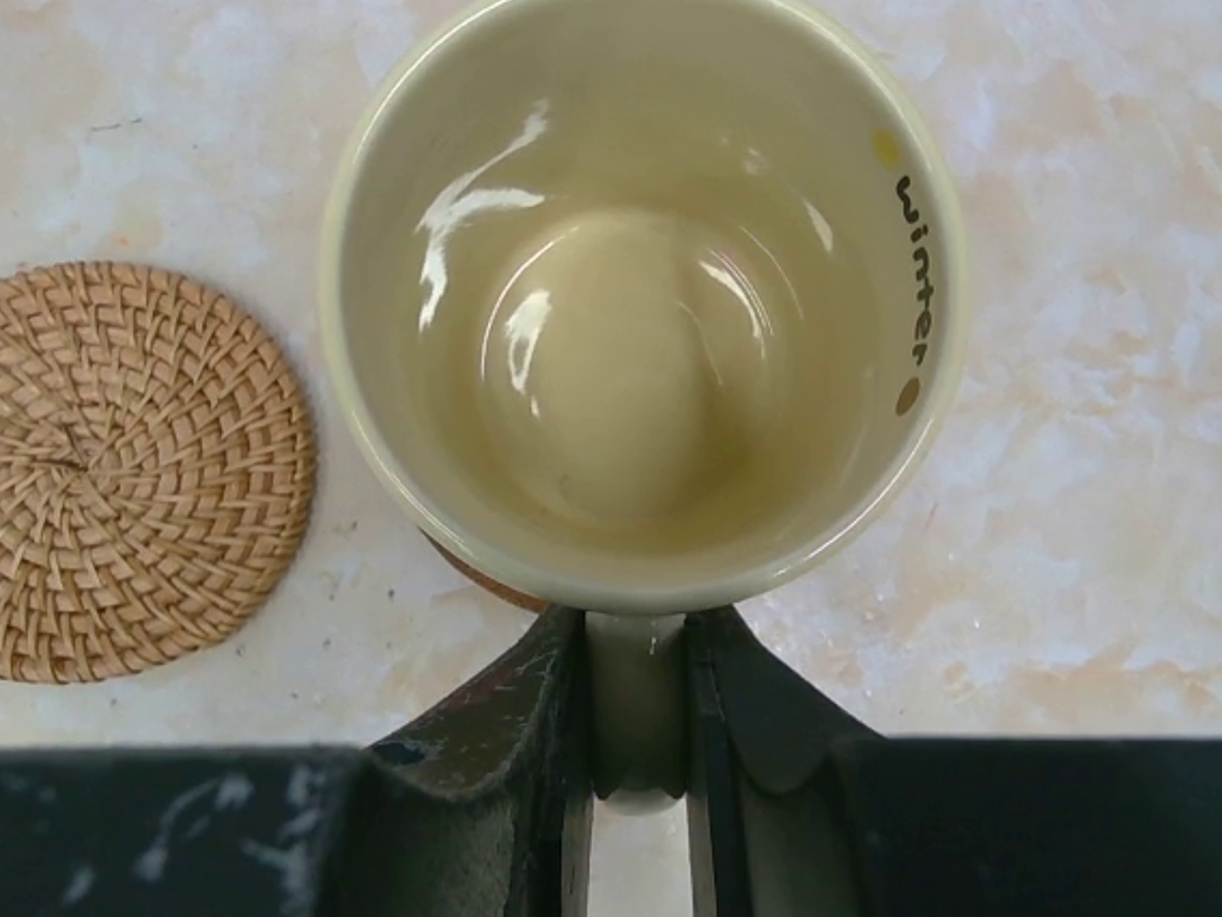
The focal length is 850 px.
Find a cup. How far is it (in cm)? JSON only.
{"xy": [646, 295], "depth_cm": 13.7}
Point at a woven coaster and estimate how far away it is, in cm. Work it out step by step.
Location: (147, 435)
Edge pixels: (146, 267), (146, 668)
Size in the image = 668 - 267 = 401 px
Actual size ≈ 9.2 cm
Depth = focal length · actual size / size in the image = 850 · 9.2 / 401 = 19.5 cm
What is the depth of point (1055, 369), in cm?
22.1
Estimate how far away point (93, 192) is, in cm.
20.2
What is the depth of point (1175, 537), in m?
0.217
